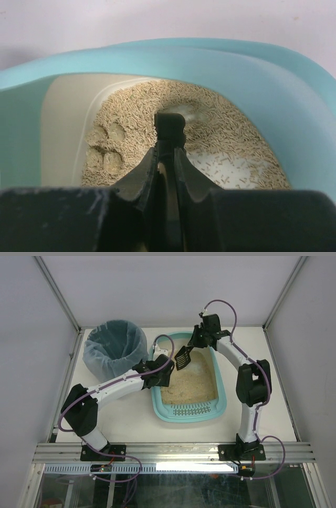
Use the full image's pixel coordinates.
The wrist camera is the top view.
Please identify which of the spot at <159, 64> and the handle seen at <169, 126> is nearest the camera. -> the spot at <159, 64>
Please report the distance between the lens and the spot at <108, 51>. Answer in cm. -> about 11.7 cm
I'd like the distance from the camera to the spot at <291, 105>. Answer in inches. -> about 8.1 in
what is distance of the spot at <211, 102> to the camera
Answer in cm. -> about 24.6 cm
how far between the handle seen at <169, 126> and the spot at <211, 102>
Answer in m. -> about 0.089 m
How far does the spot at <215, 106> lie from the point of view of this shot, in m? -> about 0.245 m
